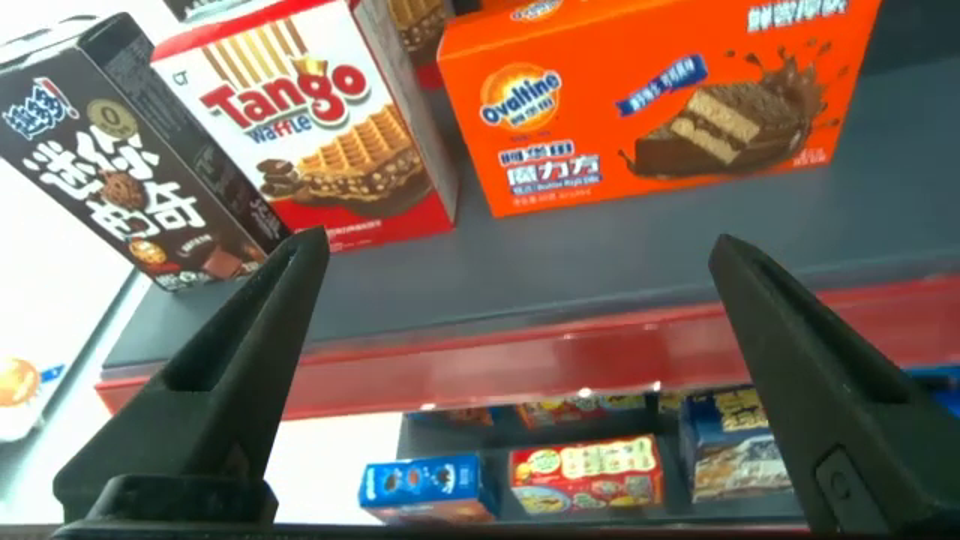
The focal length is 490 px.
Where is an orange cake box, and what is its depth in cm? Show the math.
Location: (660, 99)
Edge pixels: (457, 117), (864, 52)
Apparent size = √((864 − 457)² + (117 − 52)²) = 412 px
Actual size ≈ 17.1 cm
Distance = focal length × actual size ÷ apparent size = 490 × 17.1 ÷ 412 = 20.3 cm
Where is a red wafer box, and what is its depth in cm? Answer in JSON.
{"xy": [324, 128], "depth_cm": 23.2}
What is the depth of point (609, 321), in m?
0.22
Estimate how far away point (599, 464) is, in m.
0.49
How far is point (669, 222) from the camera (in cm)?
24.4
